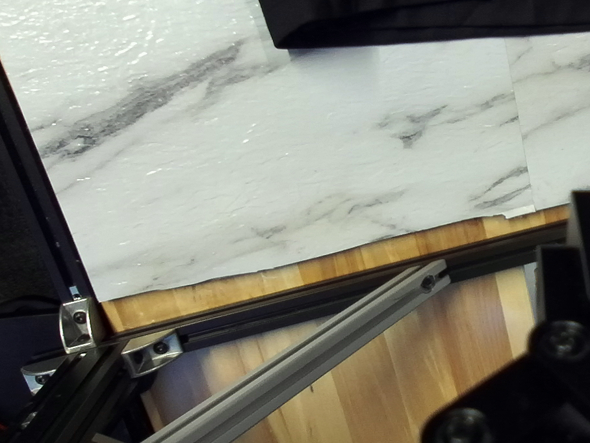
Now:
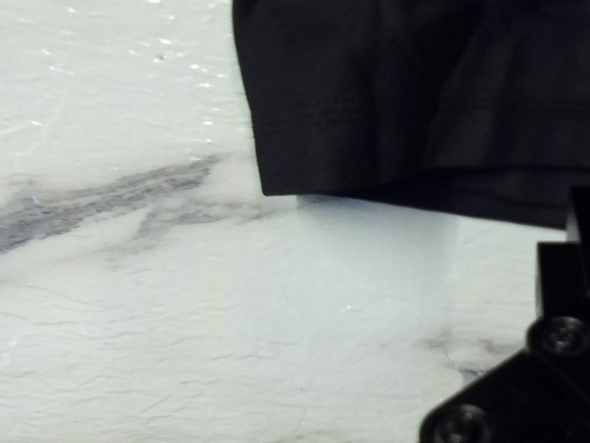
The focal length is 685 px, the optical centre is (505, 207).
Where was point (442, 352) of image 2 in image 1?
[387, 129]
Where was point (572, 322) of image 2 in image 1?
on the gripper
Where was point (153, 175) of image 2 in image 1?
[209, 58]
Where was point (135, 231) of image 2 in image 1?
[203, 94]
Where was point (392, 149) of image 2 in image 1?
[337, 1]
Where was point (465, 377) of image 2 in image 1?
[404, 140]
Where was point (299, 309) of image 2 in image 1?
[304, 120]
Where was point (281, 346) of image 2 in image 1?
[298, 146]
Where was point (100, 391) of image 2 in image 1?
[199, 200]
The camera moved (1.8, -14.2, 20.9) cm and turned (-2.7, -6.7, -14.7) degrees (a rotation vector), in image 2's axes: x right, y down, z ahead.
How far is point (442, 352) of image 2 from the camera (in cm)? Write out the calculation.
Match in image 1: (387, 129)
Lens distortion: small
With the camera's turn undone = (387, 129) rotated by (2.7, 6.7, 14.7) degrees = (494, 80)
Disparity in y = 80 - 352 = -272 px
Pixels from centre = 80 - 207 = -127 px
Depth = (focal length * move down - pixels from centre * move ahead) / disparity = (685 * (-14.2) - (-127) * 20.9) / (-272) = (-9727 - (-2654.3)) / (-272) = -7072.7 / (-272) = 26.0 cm
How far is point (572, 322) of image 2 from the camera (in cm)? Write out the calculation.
Match in image 1: it moves with the camera, so can't triangulate
Depth by eye ≈ 11.0 cm
